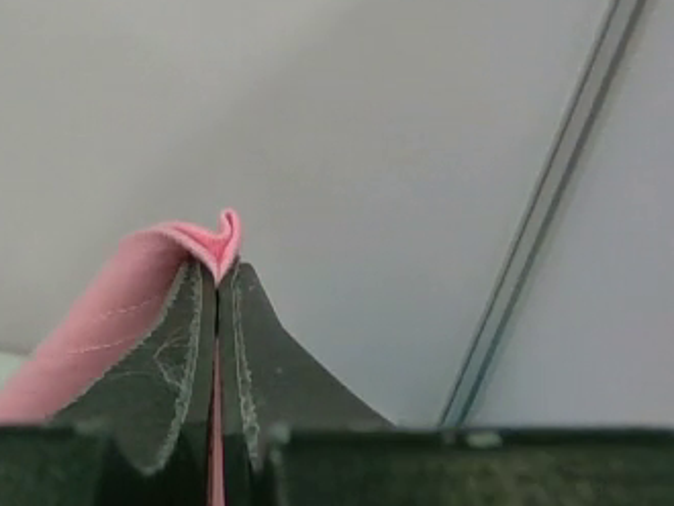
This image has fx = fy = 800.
Operator: For pixel column 264, row 366 and pixel column 517, row 154, which is farther from the camera?
Robot: Pixel column 517, row 154.
Operator: I'd like the distance from the camera to pixel column 391, row 178. Use cm.
Robot: 86.8 cm.
Operator: What's the as-the-crow-flies distance from pixel column 391, row 178 to pixel column 35, row 135 (cm)?
Robot: 38.6 cm.
